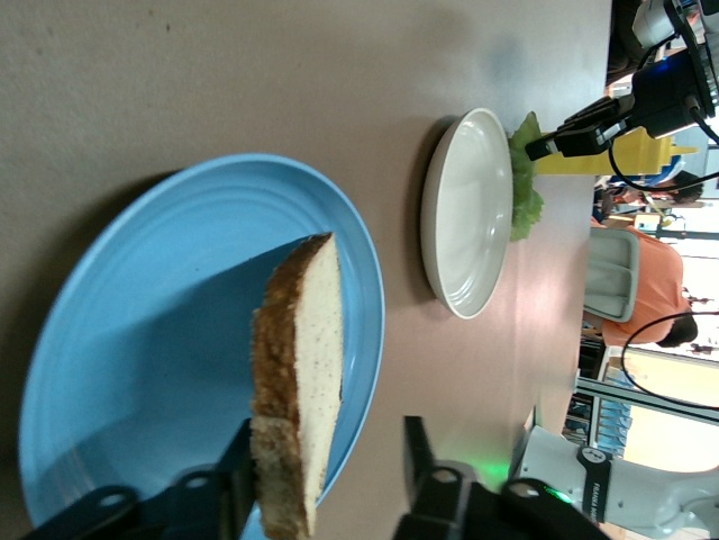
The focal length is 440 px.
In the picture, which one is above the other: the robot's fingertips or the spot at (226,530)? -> The robot's fingertips.
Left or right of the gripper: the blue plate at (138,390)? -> Left.
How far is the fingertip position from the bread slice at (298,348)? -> 5.3 cm.
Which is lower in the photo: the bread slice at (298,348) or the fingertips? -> The fingertips.
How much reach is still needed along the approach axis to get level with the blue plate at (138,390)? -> 1.2 cm.
